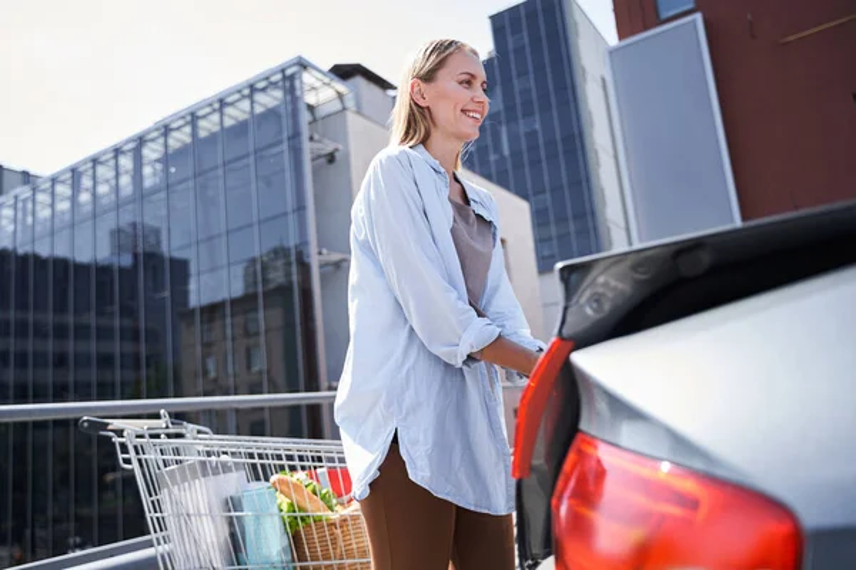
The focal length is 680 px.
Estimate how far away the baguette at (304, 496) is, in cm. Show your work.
Opposite edges: (275, 474), (323, 514)
Real size ≈ 17.2 cm
Size in the image = √((323 - 275)² + (514 - 474)²) = 62 px
Distance = focal length × real size / size in the image = 680 × 17.2 / 62 = 188.6 cm
